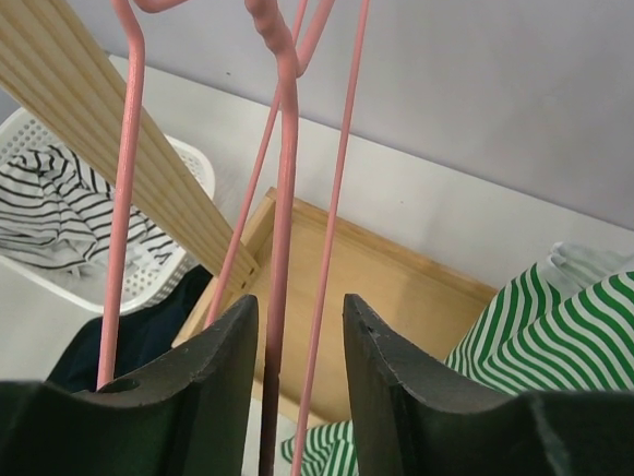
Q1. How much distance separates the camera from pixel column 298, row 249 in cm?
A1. 58.3 centimetres

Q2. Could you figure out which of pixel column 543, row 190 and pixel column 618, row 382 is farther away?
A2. pixel column 543, row 190

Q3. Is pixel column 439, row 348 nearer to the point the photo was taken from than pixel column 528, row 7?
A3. no

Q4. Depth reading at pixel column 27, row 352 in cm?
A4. 56.9 centimetres

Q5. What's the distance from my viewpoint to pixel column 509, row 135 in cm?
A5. 50.9 centimetres

